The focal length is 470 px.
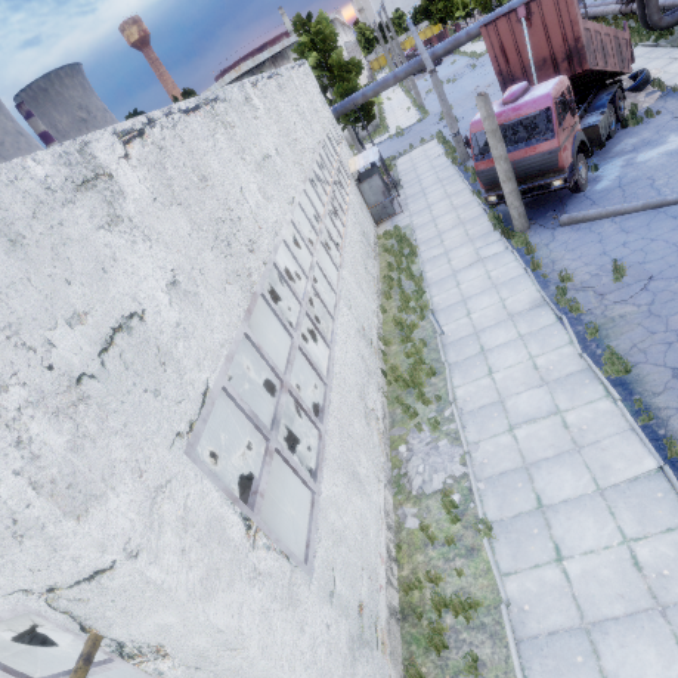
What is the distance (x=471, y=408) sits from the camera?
1069 cm

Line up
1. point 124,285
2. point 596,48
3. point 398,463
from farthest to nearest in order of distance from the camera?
point 596,48
point 398,463
point 124,285

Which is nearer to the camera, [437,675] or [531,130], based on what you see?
[437,675]

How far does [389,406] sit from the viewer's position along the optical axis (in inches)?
484

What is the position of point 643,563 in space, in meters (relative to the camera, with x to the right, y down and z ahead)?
(4.42, 3.26, 6.40)

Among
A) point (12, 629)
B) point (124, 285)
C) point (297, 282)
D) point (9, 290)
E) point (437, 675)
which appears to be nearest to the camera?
point (9, 290)

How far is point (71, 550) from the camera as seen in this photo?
3.63 meters

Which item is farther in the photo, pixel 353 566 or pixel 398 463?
pixel 398 463

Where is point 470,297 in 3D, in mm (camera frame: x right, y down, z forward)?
(4133, -1261, 14561)

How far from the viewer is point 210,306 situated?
6.37 meters

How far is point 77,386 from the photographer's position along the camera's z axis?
3.97 metres

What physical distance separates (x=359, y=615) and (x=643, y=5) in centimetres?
3133

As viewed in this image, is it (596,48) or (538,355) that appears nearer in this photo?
(538,355)

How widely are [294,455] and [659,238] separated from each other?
36.9 ft

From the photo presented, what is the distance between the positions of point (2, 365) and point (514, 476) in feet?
26.5

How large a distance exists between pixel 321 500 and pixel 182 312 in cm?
332

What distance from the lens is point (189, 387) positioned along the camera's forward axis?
5258 millimetres

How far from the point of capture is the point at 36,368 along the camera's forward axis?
3712mm

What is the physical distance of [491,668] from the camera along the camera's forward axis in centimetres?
636

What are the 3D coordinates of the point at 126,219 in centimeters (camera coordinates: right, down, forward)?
(-235, -132, 553)

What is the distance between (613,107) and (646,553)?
1866 centimetres

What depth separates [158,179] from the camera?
655 cm

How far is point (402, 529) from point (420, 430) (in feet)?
8.33
